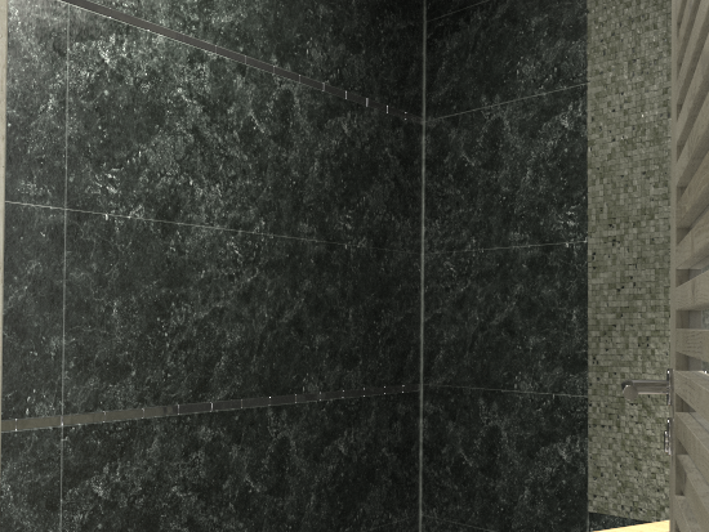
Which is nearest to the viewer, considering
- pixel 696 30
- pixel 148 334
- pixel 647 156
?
pixel 696 30

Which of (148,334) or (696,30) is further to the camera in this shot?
(148,334)

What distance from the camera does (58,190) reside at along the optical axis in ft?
10.4

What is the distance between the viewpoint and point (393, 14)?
4633mm

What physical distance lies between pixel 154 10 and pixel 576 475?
2060 mm

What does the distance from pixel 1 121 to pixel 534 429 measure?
112 inches

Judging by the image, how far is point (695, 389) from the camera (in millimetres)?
1337

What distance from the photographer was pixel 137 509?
3364 millimetres

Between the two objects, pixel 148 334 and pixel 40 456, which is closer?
pixel 40 456

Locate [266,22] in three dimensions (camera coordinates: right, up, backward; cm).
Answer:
(-28, 82, -392)

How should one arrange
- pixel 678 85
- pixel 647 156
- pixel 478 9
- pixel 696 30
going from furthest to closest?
1. pixel 478 9
2. pixel 647 156
3. pixel 678 85
4. pixel 696 30

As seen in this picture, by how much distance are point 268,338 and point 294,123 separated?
76 centimetres

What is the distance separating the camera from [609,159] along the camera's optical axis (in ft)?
12.5

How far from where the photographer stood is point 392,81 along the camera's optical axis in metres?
4.61

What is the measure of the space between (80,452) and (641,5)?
7.37ft

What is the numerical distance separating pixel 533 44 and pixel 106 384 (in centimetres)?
201

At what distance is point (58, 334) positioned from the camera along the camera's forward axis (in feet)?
10.3

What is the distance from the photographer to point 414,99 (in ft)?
15.6

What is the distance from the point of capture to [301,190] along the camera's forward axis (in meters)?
4.07

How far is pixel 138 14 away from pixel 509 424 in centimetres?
196

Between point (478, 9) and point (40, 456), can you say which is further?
point (478, 9)

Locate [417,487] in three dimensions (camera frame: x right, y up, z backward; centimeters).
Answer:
(26, -93, -472)

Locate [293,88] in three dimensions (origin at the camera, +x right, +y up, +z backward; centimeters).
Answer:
(-20, 62, -405)
